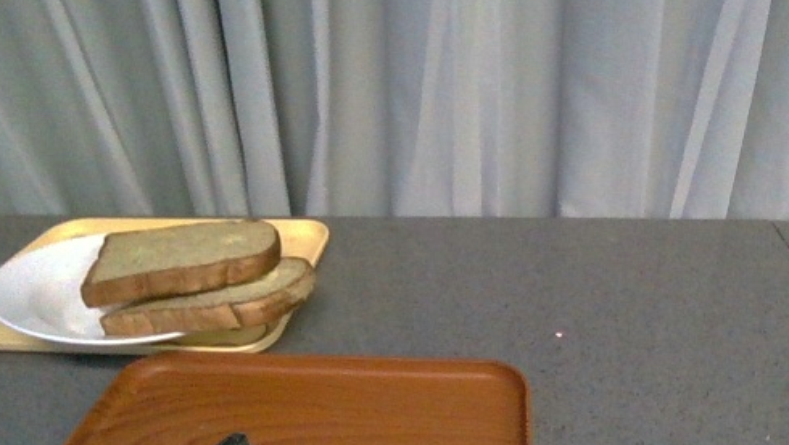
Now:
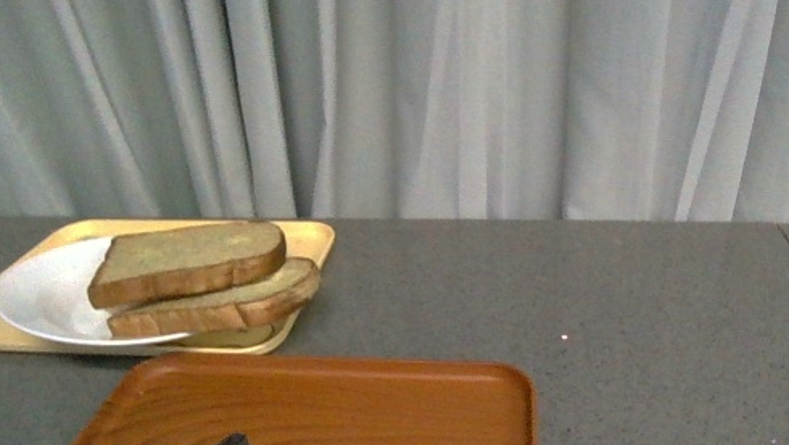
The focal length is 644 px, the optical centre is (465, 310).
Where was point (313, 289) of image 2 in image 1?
[307, 289]
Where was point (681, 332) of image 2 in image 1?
[676, 330]
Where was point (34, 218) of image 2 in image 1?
[27, 217]
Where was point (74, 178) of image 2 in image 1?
[67, 176]
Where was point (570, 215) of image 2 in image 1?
[565, 212]
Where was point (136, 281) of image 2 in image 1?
[129, 280]
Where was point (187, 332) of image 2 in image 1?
[181, 332]
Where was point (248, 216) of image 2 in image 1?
[243, 215]
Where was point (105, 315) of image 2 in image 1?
[98, 314]
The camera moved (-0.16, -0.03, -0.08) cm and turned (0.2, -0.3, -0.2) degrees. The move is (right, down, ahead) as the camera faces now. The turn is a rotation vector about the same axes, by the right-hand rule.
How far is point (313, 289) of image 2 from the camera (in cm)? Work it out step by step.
Match in image 1: (307, 289)
Lens distortion: small
Without the rotation = (307, 289) rotated by (-0.2, 0.3, 0.2) degrees = (311, 291)
Parallax in x = 311 - 313 = -2 px, too small to triangulate
Estimated depth ≈ 51.9 cm
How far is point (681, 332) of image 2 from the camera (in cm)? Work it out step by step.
Match in image 1: (676, 330)
Lens distortion: small
Without the rotation = (676, 330) rotated by (-0.2, 0.3, 0.2) degrees = (680, 333)
Parallax in x = 680 - 681 = -1 px, too small to triangulate
Estimated depth ≈ 53.9 cm
